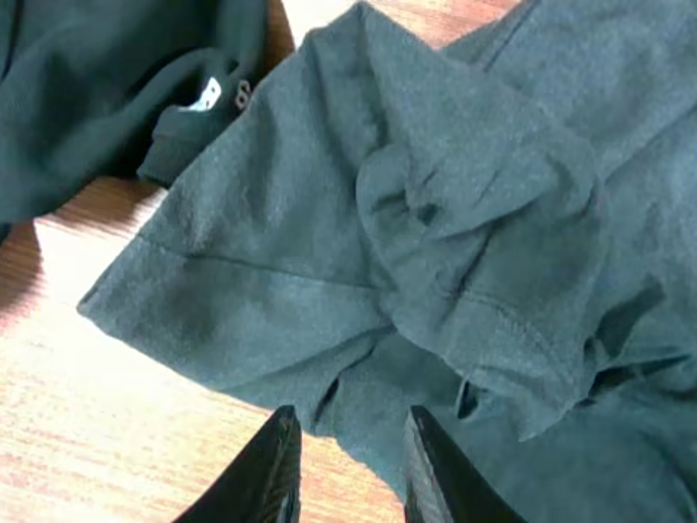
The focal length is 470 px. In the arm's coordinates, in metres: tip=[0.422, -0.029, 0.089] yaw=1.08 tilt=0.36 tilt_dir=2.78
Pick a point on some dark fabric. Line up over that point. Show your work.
Dark fabric: pixel (47, 79)
Going straight down, the gripper lands at: (364, 327)
Gap right in the image ≈ -0.103 m
Gap up in the image ≈ 0.087 m
Image right, in the arm's axes = (cos(yaw), sin(yaw)) = (cos(1.08), sin(1.08)) = (0.471, 0.882)
Image up, in the arm's axes = (-sin(yaw), cos(yaw)) = (-0.882, 0.471)
Move = gap right · image right + gap up · image up = -0.103 · (0.471, 0.882) + 0.087 · (-0.882, 0.471) = (-0.125, -0.050) m
New position = tip + move = (0.422, -0.029) + (-0.125, -0.050) = (0.297, -0.079) m
Distance to move = √((-0.125)² + (-0.050)²) = 0.135 m
Lined up before moving (within 0.02 m)? 0.135 ≥ 0.02, so no
